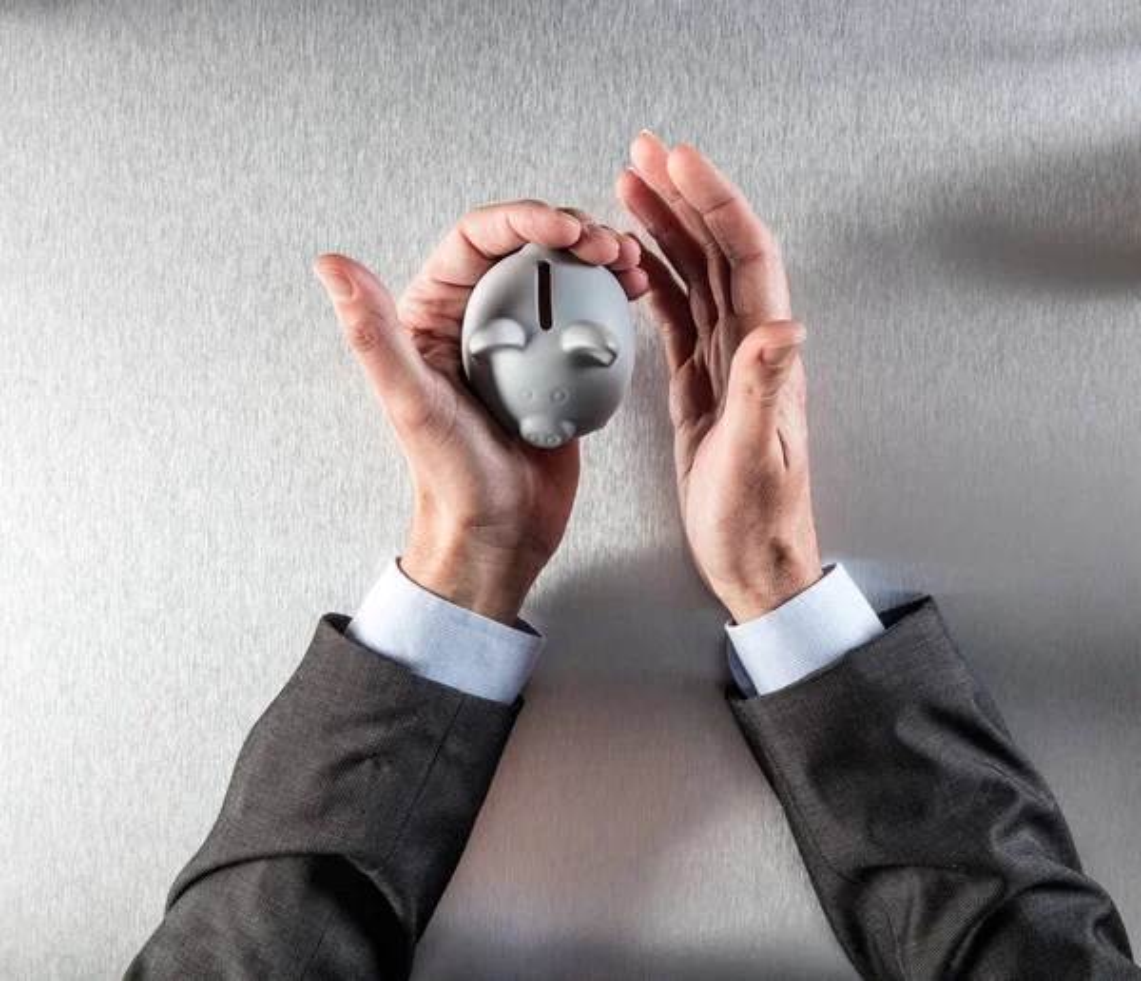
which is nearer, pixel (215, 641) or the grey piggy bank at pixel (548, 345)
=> the grey piggy bank at pixel (548, 345)
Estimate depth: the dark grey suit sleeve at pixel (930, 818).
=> approx. 65.1 centimetres
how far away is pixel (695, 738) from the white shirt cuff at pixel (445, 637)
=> approx. 12.8 centimetres
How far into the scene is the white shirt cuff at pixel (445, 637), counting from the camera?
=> approx. 68.1 centimetres
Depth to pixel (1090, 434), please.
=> approx. 74.2 centimetres
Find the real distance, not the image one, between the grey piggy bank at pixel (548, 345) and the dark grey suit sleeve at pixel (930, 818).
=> approx. 23.8 centimetres
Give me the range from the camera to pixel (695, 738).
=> approx. 73.4 centimetres
